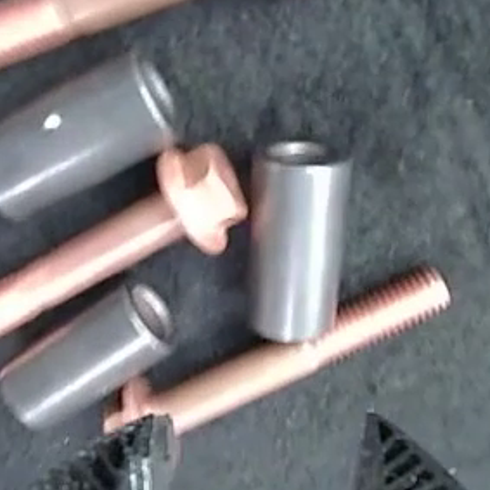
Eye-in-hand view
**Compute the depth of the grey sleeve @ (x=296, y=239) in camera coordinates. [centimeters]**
15.3 cm

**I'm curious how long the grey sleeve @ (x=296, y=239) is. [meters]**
0.040 m

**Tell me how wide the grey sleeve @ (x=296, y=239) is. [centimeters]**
1.9 cm

